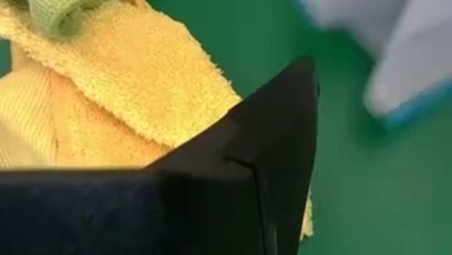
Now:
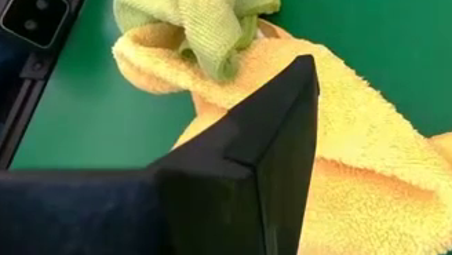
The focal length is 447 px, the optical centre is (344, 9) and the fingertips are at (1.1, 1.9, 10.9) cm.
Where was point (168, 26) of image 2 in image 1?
out of view
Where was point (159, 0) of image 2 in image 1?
out of view
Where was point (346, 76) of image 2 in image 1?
[200, 60]
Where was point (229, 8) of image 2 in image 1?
out of view
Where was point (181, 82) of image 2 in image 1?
[0, 28]
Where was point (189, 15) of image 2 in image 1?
out of view
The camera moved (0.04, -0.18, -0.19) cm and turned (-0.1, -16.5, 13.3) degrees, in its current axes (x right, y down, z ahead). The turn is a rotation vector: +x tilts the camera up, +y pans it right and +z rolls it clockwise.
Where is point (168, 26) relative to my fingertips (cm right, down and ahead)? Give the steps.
In image 1: out of view, so can't triangulate
Depth ≈ 27.9 cm
Right of the camera = (x - centre x) × depth / focal length = (168 - 344) × 27.9 / 447 = -11.0 cm
Down from the camera = (y - centre y) × depth / focal length = (26 - 9) × 27.9 / 447 = 1.1 cm
From the fingertips = (right, down, depth) - fingertips = (-11.0, 1.1, 27.9) - (1.1, 1.9, 10.9) = (-12.1, -0.8, 17.0) cm
Between the fingers? no
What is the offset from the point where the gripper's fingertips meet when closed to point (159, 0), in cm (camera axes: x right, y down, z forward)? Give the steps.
In image 1: out of view, so can't triangulate
Depth ≈ 26.0 cm
Right of the camera = (x - centre x) × depth / focal length = (159 - 344) × 26.0 / 447 = -10.8 cm
Down from the camera = (y - centre y) × depth / focal length = (0 - 9) × 26.0 / 447 = -0.5 cm
From the fingertips = (right, down, depth) - fingertips = (-10.8, -0.5, 26.0) - (1.1, 1.9, 10.9) = (-11.9, -2.4, 15.1) cm
Between the fingers? no
